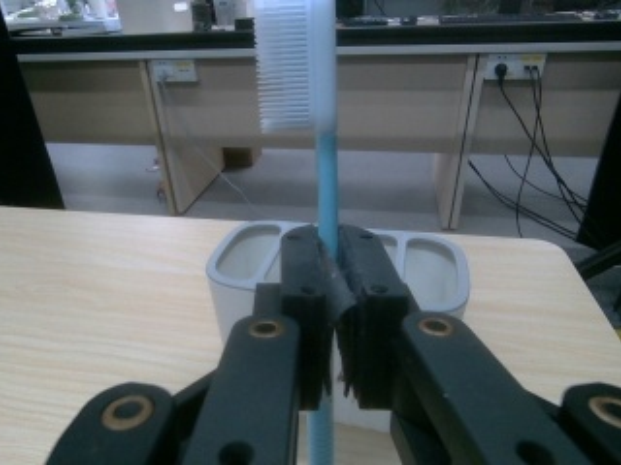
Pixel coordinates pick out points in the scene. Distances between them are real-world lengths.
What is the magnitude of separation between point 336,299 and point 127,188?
2274 mm

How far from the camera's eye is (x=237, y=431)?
0.050 m

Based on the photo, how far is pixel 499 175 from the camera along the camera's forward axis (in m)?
2.130

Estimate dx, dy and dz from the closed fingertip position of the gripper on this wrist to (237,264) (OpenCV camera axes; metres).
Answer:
(-0.052, 0.013, 0.169)

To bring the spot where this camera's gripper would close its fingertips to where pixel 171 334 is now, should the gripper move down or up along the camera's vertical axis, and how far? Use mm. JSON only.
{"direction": "down", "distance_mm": 80}

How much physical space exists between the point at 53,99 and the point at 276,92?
197.7 cm

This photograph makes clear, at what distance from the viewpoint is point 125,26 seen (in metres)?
1.473

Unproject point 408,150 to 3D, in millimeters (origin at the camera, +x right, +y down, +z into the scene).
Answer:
(358, -304, 1575)

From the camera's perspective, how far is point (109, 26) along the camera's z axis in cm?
155.4

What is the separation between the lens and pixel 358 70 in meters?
1.448

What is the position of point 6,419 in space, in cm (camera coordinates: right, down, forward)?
(-21.9, 13.5, 28.8)

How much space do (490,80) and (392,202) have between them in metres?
0.673

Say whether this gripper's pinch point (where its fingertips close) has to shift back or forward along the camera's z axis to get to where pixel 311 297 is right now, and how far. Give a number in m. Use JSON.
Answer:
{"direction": "back", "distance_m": 0.034}

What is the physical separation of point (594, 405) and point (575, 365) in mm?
324

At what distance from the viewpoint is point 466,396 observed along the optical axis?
0.186 ft

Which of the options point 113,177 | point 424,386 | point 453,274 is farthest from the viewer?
point 113,177

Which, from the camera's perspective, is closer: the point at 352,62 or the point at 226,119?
the point at 352,62

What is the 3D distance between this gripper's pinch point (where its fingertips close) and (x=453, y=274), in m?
0.165

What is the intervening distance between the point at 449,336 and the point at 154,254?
0.441 m

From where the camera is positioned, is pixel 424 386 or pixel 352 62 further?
pixel 352 62

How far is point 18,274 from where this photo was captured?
436 mm

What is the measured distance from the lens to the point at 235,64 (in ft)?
4.930

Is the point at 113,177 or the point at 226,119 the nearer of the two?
the point at 226,119

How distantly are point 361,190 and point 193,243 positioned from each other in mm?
1616

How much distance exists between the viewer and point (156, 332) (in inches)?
14.21

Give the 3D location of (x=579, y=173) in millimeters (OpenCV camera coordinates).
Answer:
(1173, -259, 1907)

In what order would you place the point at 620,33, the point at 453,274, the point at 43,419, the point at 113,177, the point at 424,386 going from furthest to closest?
the point at 113,177
the point at 620,33
the point at 43,419
the point at 453,274
the point at 424,386
